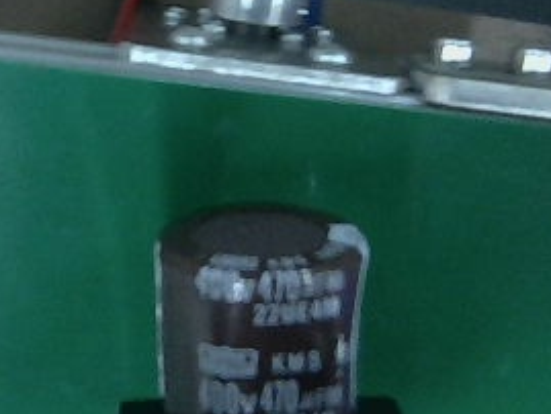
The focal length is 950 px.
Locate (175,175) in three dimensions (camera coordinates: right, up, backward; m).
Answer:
(-0.017, 0.005, -0.160)

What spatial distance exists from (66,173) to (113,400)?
0.043m

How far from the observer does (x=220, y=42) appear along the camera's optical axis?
0.547ft

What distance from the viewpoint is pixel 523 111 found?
16.2 centimetres

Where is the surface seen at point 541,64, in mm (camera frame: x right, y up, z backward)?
(46, 25, -168)

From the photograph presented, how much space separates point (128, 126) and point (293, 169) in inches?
1.14

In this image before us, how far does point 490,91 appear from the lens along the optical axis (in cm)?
15.9

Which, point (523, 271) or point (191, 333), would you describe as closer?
point (191, 333)

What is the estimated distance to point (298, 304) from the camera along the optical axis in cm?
13.7

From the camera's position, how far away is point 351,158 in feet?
0.532

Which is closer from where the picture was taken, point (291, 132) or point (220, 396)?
point (220, 396)

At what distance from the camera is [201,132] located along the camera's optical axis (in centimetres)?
15.8

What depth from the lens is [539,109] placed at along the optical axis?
16.2cm

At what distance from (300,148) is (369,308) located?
32 millimetres

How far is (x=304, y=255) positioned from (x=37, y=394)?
0.062 meters

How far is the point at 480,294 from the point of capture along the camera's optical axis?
174 millimetres

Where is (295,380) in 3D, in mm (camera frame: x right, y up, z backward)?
(3, -24, -139)

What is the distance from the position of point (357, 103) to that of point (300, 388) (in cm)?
4.8

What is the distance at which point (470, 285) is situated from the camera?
0.173 m

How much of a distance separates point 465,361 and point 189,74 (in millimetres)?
73
